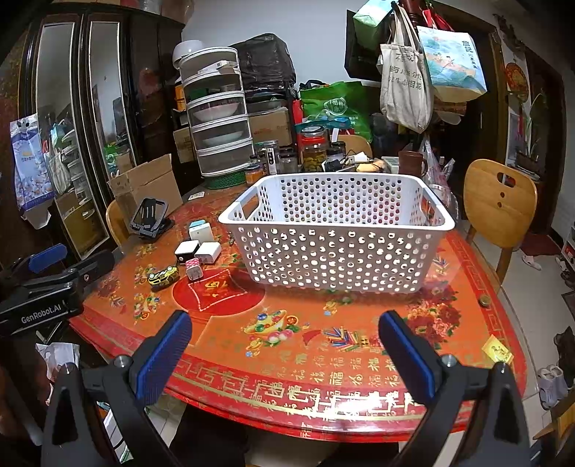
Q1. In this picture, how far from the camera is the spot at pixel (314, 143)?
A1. About 0.779 m from the camera.

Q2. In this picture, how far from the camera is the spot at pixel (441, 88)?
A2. About 0.589 m from the camera.

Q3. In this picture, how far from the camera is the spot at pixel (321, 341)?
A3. About 0.258 m from the camera.

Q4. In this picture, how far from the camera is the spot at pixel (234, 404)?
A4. About 0.194 m from the camera.

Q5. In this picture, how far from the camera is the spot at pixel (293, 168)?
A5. About 0.785 m from the camera.

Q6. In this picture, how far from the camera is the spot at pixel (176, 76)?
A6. About 1.165 m from the camera.

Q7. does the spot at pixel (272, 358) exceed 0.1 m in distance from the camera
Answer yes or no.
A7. yes

